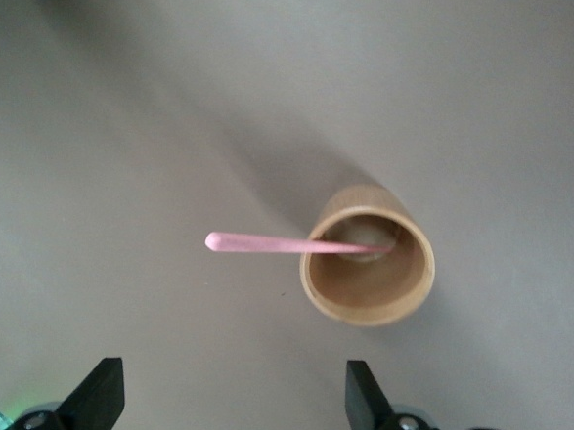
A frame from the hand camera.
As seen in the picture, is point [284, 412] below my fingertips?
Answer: Yes.
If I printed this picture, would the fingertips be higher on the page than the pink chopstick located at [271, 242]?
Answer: No.
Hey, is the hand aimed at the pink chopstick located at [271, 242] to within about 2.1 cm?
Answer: No.
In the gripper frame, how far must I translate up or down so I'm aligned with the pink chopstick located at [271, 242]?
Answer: Up by 4.9 cm.
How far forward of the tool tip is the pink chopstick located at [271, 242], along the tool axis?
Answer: 3.9 cm.
